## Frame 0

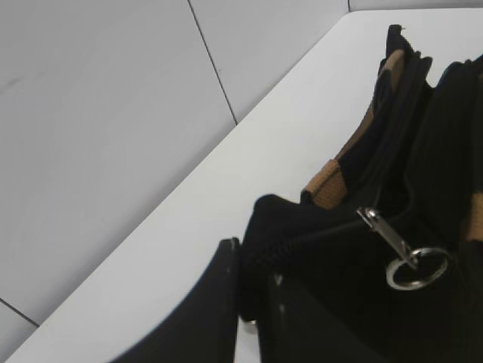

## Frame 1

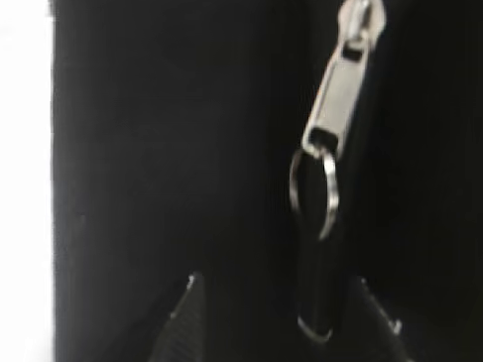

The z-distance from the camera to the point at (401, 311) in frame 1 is 9.7 centimeters.
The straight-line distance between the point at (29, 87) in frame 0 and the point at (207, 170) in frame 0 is 23.9 centimeters.
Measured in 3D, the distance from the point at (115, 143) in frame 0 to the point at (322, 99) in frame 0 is 31.6 centimeters.
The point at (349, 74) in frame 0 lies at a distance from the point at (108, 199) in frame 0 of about 42.3 centimeters.
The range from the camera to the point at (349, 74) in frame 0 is 61.4 centimeters.
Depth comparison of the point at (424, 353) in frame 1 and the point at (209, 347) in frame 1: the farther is the point at (209, 347) in frame 1.
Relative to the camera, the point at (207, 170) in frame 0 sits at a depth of 53.3 centimeters.
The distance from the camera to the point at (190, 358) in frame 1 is 10.4 centimeters.
